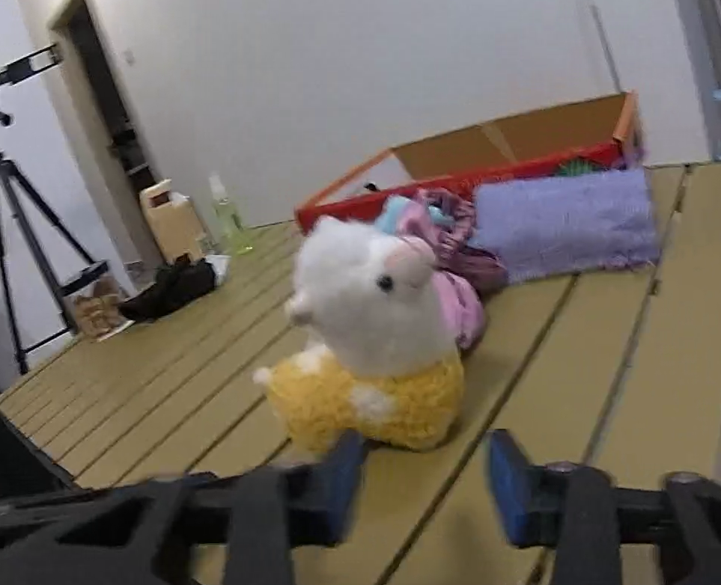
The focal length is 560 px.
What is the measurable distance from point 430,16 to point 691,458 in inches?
70.27

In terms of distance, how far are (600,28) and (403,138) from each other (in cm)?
83.9

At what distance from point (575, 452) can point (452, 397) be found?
63 mm

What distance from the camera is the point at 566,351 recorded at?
0.294 m

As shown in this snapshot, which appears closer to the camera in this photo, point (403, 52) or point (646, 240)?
point (646, 240)

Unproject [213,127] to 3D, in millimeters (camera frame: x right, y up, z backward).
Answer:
(-760, 832, -2676)

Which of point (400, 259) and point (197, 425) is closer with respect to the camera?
point (400, 259)

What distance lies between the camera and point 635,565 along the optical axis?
0.525 feet

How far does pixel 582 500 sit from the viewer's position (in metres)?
0.083

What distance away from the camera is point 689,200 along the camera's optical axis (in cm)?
40.6

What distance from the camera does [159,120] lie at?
9.733ft

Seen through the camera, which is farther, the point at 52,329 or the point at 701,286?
the point at 52,329

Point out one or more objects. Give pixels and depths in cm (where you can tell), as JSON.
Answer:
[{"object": "purple towel", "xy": [564, 227], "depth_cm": 36.4}, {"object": "tripod", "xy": [12, 219]}]

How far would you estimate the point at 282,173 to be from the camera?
2510mm

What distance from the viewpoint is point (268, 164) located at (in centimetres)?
254.8

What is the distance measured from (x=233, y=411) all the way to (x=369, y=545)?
18.4 centimetres

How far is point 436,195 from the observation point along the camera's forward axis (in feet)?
1.183

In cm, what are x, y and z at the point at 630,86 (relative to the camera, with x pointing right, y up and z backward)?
(76.6, 60.9, -139.8)
